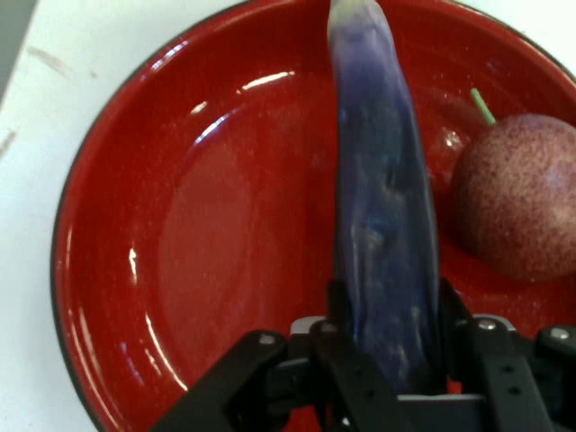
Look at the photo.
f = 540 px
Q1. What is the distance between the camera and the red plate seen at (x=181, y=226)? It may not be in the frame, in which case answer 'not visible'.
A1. 25.9 cm

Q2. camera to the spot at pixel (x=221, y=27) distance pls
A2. 25.3 cm

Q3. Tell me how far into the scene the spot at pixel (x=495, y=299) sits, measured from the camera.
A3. 24.1 cm

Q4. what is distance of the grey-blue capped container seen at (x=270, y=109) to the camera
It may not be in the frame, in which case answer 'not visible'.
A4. not visible

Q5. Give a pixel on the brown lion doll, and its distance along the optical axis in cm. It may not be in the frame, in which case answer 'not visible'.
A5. not visible

